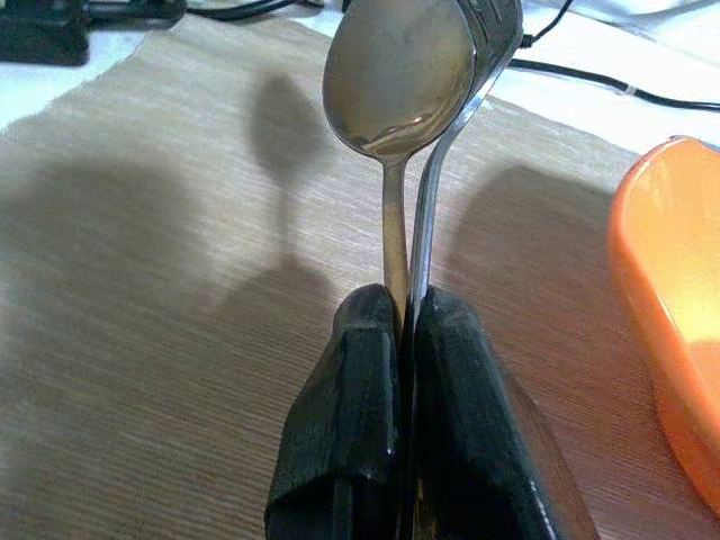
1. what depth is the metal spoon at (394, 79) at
About 12.5 cm.
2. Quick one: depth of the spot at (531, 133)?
Depth: 27.5 cm.
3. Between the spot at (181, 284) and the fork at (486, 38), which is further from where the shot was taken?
I think the spot at (181, 284).
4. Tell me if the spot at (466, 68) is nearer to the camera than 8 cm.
No
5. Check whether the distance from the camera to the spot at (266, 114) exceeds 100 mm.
Yes
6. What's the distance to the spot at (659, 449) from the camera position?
I'd say 14.6 cm.
